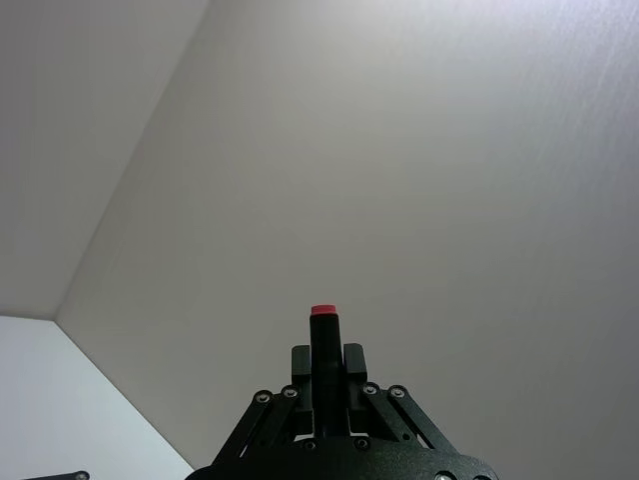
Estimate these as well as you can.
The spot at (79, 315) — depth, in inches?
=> That's 29.0 in.
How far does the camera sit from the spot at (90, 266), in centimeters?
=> That's 75.7 cm.
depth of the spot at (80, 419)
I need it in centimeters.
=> I'd say 49.8 cm.
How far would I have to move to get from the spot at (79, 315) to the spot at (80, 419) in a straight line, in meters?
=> They're about 0.292 m apart.
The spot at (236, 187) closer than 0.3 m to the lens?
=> Nope.
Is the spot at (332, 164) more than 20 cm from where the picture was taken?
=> Yep.
